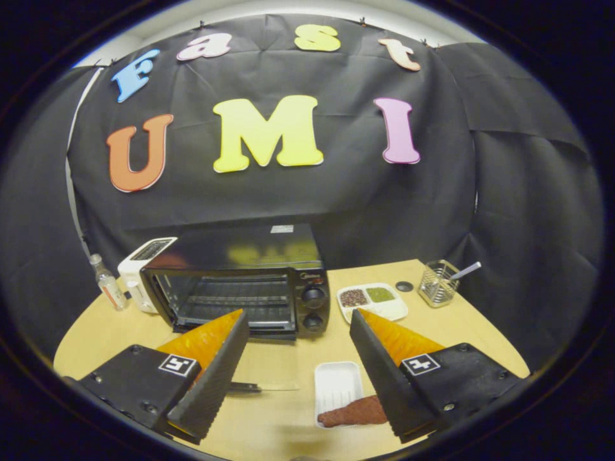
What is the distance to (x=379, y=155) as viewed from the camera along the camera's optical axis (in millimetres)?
656

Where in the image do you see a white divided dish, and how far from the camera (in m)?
(391,310), 0.420 m

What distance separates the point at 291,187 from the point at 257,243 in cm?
33.2

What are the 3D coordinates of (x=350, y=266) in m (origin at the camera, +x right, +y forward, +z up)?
(0.164, 0.771, -0.159)

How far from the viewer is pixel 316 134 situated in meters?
0.630

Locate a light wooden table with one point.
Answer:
(462, 333)

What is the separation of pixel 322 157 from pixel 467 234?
2.508ft

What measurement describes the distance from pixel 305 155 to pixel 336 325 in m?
0.581

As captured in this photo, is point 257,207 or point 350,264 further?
point 350,264

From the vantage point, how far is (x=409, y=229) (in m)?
0.756

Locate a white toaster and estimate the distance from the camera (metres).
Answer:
[131,269], 0.342 metres

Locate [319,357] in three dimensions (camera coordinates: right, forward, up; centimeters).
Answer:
(2.5, 31.7, -27.4)

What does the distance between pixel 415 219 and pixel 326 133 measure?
1.660 feet

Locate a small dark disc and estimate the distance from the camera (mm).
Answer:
(404,286), 522 mm

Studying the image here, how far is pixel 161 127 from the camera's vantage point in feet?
1.677

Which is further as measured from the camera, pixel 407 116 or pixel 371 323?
pixel 407 116

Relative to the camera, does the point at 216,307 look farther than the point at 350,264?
No

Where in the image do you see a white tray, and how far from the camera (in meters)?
[337, 384], 0.235 meters

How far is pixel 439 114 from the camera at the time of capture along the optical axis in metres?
0.598

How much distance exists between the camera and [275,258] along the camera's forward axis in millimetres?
331

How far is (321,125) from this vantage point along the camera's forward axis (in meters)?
0.623

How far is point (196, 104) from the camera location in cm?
52.2

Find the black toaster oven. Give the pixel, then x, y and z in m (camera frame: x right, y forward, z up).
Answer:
(244, 288), at (-0.161, 0.492, -0.170)
